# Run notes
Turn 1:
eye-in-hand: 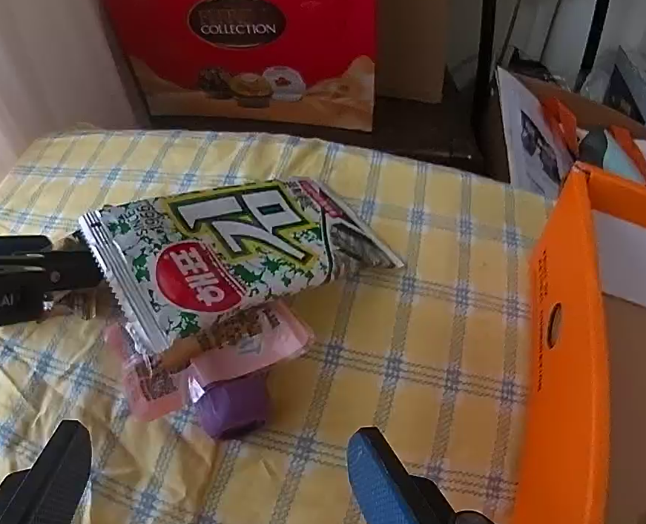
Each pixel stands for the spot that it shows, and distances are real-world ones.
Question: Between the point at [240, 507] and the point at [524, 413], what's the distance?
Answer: That's roughly 13.7 centimetres.

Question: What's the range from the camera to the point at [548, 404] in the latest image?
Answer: 16.5 centimetres or so.

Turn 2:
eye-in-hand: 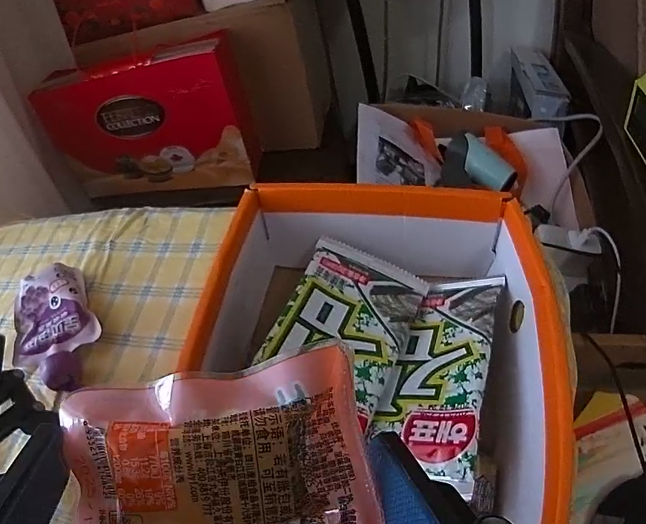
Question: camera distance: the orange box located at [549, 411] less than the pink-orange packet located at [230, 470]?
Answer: No

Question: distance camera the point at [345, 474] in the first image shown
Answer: I'd estimate 17.8 centimetres.

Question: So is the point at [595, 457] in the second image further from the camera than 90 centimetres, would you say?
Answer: No

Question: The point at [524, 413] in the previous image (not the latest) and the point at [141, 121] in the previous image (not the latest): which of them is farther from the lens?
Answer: I think the point at [141, 121] in the previous image (not the latest).

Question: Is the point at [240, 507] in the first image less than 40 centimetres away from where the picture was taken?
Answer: Yes

